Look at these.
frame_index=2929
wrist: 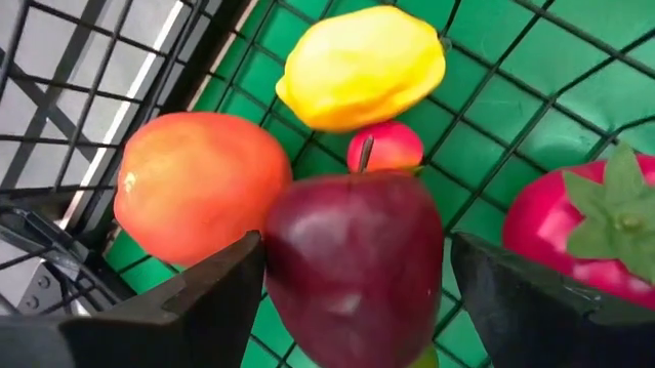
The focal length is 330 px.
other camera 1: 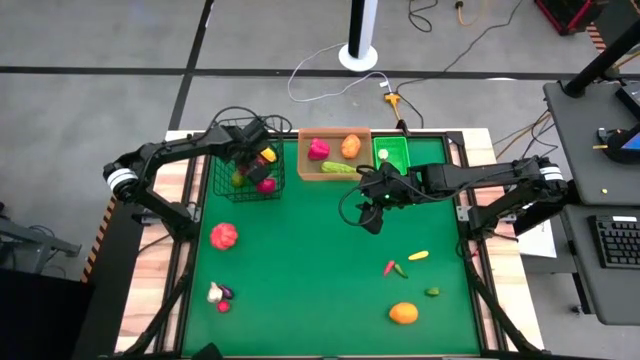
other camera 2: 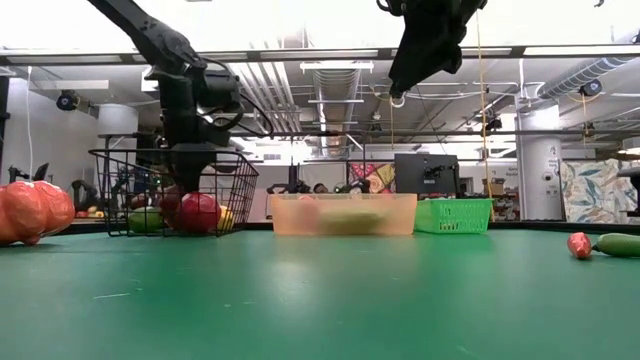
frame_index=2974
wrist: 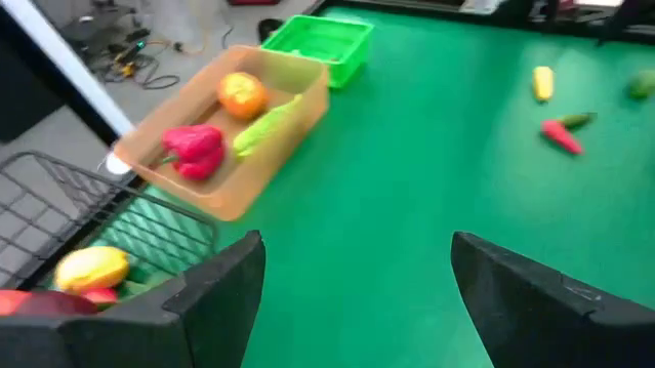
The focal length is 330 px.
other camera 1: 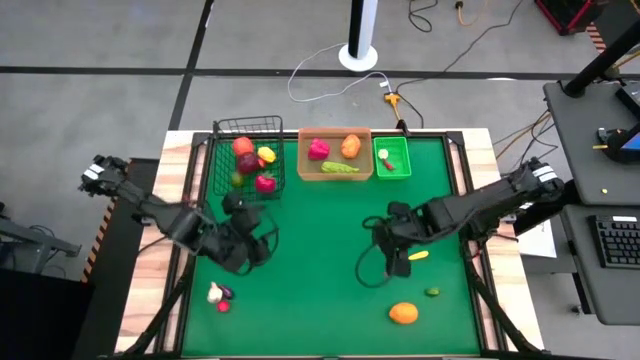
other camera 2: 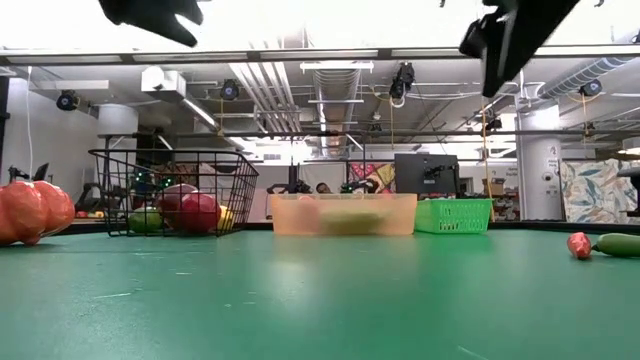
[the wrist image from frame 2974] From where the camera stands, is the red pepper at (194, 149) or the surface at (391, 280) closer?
the surface at (391, 280)
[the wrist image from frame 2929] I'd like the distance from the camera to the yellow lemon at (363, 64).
~4.8 inches
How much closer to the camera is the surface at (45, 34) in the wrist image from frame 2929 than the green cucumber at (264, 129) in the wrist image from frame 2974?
8.0 inches
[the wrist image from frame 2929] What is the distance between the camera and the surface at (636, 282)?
~3.5 inches
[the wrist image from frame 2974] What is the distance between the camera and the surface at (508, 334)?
~3.0 inches
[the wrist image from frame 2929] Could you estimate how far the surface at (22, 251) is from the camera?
~8.9 inches
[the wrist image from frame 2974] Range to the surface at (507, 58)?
~20.1 inches
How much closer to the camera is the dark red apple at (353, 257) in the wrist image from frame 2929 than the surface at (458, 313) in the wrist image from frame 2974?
8.4 inches
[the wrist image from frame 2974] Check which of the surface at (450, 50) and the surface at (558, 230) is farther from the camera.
the surface at (450, 50)
